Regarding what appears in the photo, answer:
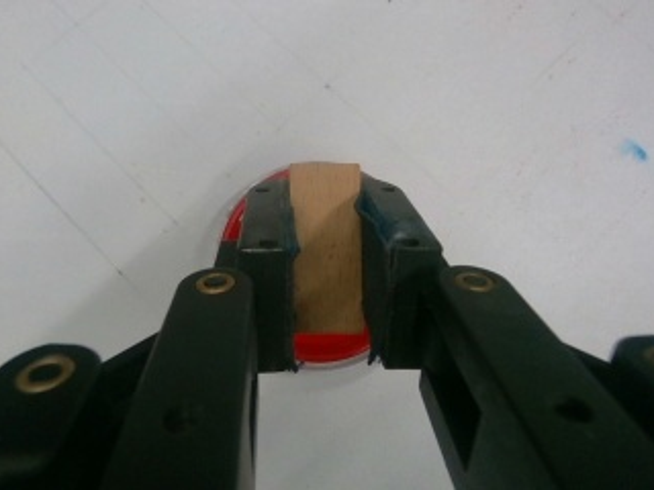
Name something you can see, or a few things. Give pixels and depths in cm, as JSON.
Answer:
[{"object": "single rectangular wooden block", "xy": [325, 250], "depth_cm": 10.2}]

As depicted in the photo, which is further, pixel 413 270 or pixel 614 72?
pixel 614 72

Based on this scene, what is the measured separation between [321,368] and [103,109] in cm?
14.6

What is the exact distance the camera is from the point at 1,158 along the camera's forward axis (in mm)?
182

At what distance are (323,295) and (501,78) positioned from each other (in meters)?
0.16

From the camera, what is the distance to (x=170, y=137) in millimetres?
189

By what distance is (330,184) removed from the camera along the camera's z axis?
103mm

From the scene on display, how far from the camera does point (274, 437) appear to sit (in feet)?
0.55

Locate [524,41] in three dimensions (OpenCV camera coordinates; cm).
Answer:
(9.1, -9.4, 21.0)

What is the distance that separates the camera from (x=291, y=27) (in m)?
0.20

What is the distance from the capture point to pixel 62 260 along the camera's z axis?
0.577ft

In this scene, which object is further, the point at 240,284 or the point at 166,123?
the point at 166,123

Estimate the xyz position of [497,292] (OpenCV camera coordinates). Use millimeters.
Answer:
(29, 8, 77)

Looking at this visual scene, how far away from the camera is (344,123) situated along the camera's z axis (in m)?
0.20

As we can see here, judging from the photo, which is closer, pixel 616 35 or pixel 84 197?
pixel 84 197

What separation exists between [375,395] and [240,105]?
13.5cm

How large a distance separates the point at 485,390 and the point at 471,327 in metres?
0.01

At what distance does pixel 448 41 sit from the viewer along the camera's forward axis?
207 mm
